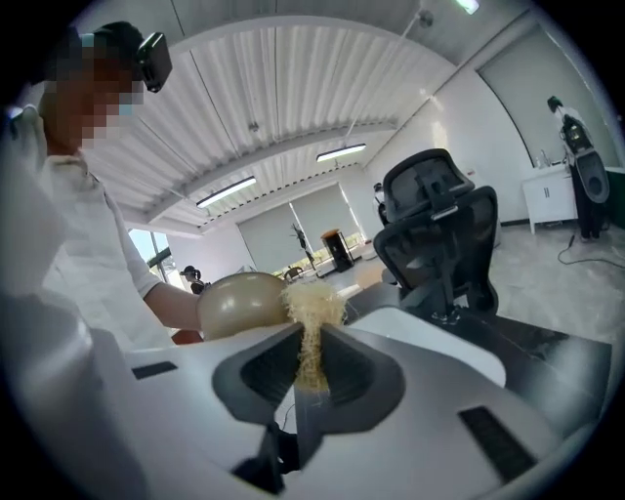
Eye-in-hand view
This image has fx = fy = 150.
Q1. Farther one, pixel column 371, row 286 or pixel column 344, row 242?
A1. Pixel column 344, row 242.

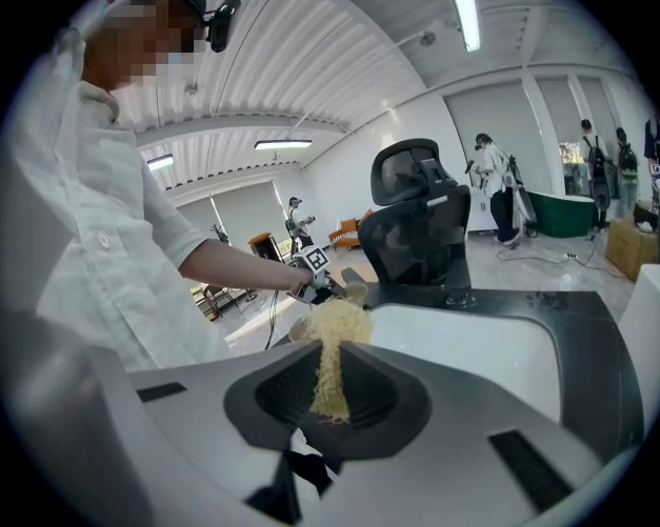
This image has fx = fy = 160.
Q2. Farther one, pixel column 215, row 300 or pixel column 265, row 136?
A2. Pixel column 215, row 300.

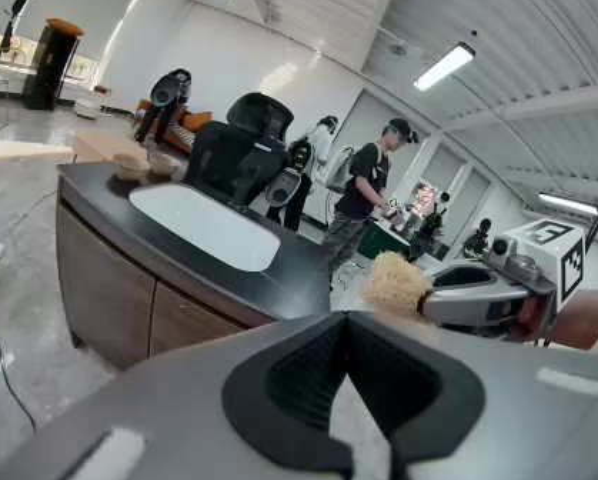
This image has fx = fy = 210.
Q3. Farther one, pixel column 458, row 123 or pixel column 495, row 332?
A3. Pixel column 458, row 123.

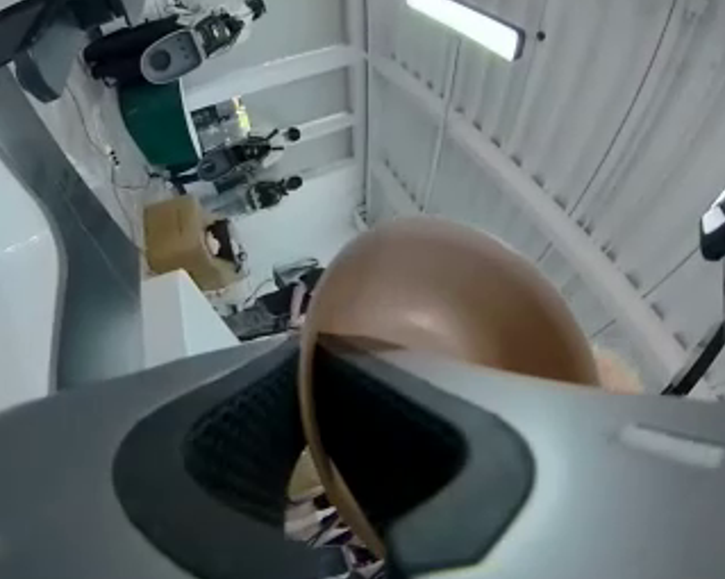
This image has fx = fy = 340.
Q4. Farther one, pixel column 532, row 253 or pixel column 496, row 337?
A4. Pixel column 532, row 253.

